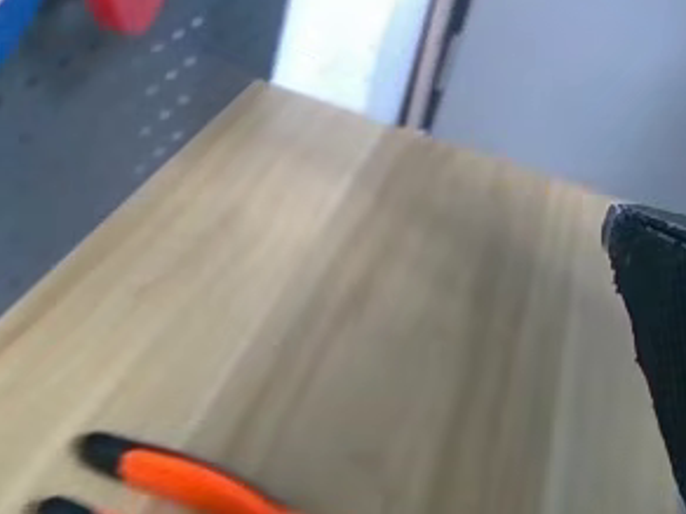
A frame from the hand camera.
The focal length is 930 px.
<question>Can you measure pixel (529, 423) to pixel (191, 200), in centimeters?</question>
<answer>The distance from pixel (529, 423) to pixel (191, 200) is 20.7 centimeters.</answer>
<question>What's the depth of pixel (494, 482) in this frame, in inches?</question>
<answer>From the lens, pixel (494, 482) is about 15.9 inches away.</answer>
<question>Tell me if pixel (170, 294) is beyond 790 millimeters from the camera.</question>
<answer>no</answer>
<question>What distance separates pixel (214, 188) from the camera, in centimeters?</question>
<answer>Pixel (214, 188) lies at roughly 52.0 centimeters from the camera.</answer>
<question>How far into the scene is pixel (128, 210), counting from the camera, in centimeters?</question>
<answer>The camera sees pixel (128, 210) at a depth of 48.4 centimeters.</answer>
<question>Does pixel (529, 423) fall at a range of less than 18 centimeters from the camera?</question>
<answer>no</answer>
